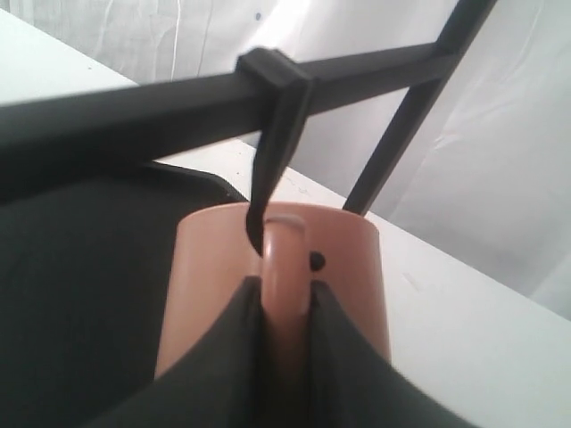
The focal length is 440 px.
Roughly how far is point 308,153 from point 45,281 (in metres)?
0.56

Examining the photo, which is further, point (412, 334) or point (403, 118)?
point (412, 334)

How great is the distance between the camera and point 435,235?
2.342 feet

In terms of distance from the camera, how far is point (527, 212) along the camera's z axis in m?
0.64

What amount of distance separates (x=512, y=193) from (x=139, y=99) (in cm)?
65.5

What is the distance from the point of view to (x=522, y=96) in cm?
56.1

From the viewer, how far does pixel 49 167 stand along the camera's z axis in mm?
65

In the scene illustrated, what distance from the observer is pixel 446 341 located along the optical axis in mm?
492

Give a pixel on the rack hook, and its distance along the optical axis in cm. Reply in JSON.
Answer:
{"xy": [268, 178], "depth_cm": 10.4}

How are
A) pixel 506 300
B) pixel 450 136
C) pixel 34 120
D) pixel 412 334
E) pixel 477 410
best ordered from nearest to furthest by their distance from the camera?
pixel 34 120 → pixel 477 410 → pixel 412 334 → pixel 506 300 → pixel 450 136

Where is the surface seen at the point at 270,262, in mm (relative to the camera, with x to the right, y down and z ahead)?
(-3, 15, 101)

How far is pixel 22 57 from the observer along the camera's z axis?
27.10 inches

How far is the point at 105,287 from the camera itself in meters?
0.22

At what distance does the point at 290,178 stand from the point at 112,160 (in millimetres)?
563

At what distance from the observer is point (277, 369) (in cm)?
9.5

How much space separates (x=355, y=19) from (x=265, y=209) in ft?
1.83

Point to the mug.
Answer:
(348, 259)

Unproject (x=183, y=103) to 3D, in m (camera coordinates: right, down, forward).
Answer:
(-0.018, -0.017, 0.080)

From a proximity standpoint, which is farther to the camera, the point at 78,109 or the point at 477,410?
the point at 477,410
